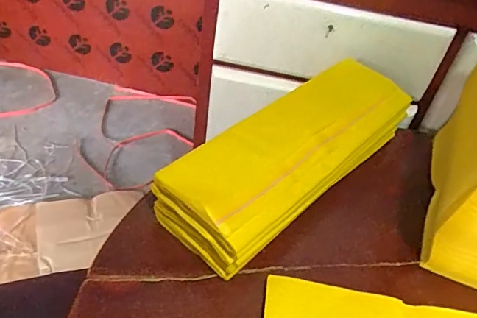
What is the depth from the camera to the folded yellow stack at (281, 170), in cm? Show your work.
Edges: (177, 239), (373, 69)
Physical span across the line of sight ~ 31.2 cm
Span in pixels = sqrt((373 - 177)**2 + (239 - 69)**2) = 259 px
Focal length ~ 450 px
Distance from the camera = focal length * physical span / span in pixels = 450 * 31.2 / 259 = 54.2 cm
